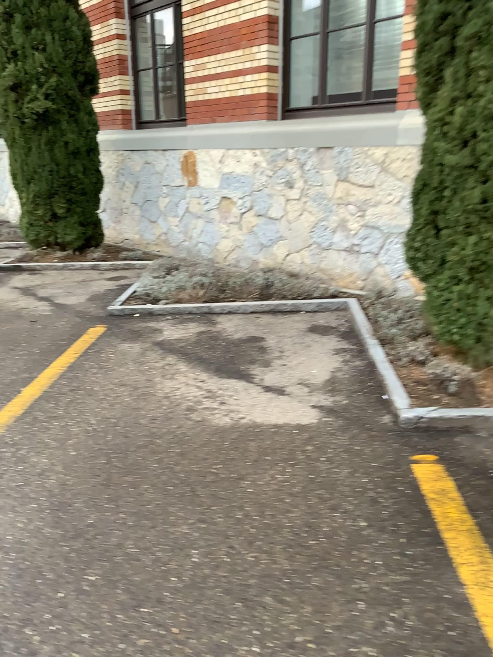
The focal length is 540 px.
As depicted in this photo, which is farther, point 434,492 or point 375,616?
point 434,492

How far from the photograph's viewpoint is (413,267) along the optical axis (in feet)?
10.7

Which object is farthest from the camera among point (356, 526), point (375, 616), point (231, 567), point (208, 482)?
point (208, 482)

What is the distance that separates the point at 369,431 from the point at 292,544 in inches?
38.1

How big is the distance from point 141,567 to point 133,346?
8.16 ft

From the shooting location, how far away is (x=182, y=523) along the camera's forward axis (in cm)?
220

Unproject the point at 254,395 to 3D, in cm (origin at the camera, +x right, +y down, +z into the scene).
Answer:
(5, 46, 336)

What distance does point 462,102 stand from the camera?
8.99ft

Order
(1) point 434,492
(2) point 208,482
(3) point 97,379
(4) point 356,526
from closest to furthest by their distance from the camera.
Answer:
(4) point 356,526, (1) point 434,492, (2) point 208,482, (3) point 97,379

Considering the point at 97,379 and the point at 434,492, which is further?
the point at 97,379

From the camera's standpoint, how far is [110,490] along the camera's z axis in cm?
244

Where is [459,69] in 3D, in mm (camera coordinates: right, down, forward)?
(1064, -1253, 2701)

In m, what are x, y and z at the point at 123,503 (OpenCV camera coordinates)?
(-0.53, 0.79, 2.35)

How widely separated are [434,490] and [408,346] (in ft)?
4.49

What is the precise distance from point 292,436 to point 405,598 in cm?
114

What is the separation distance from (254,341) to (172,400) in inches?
45.6

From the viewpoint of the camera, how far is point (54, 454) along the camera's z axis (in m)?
2.77

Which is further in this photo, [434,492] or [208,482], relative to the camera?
[208,482]

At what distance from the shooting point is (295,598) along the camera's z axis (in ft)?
5.95

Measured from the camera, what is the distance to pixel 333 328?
4.50 m

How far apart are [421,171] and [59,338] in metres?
3.12

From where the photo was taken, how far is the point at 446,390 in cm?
304

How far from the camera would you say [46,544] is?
2.12 m
